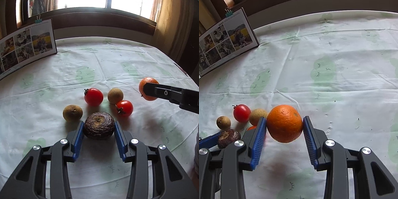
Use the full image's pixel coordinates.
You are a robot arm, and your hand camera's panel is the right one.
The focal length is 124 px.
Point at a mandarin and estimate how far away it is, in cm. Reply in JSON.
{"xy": [284, 123], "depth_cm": 10.9}
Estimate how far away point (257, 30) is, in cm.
42.1
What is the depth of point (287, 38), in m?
0.33
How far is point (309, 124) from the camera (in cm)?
10.5
